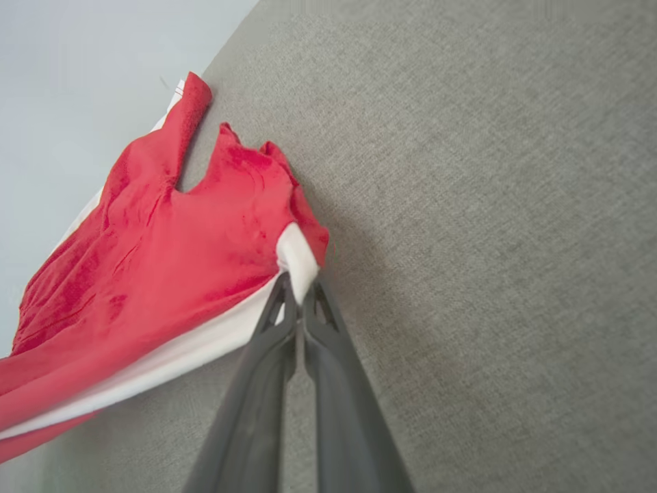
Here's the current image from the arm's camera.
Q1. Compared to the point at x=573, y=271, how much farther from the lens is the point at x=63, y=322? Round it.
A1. 7 inches

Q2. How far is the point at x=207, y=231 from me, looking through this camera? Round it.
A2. 7 inches

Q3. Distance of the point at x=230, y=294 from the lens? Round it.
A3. 6 inches

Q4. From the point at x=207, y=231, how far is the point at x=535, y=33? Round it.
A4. 7 inches

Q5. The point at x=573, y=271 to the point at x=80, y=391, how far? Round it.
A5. 9 inches

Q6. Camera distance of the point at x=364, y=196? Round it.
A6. 6 inches

